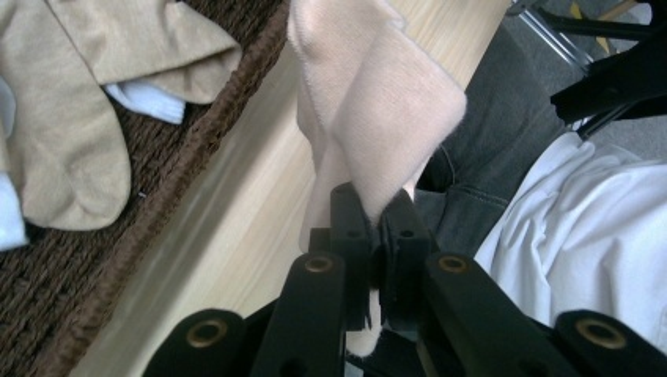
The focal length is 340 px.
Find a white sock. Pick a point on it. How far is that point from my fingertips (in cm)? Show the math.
Where the fingertips would meet: at (364, 208), depth ≈ 11.2 cm
White sock: at (140, 96), depth ≈ 22.0 cm
Forward = object depth - fingertip depth = 22.0 - 11.2 = 10.8 cm
Right of the fingertips ≈ -13.5 cm
Down from the fingertips ≈ -6.6 cm
Straight-line distance = √(forward² + right² + down²) = √(10.8² + (-13.5)² + (-6.6)²) = 18.5 cm
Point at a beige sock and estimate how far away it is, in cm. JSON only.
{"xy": [65, 143], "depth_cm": 20.7}
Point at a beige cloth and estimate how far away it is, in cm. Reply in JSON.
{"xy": [383, 101], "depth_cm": 9.7}
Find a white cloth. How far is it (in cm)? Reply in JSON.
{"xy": [573, 252], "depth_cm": 33.5}
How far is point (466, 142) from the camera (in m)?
0.44
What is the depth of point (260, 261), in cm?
25.8
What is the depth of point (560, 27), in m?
1.17
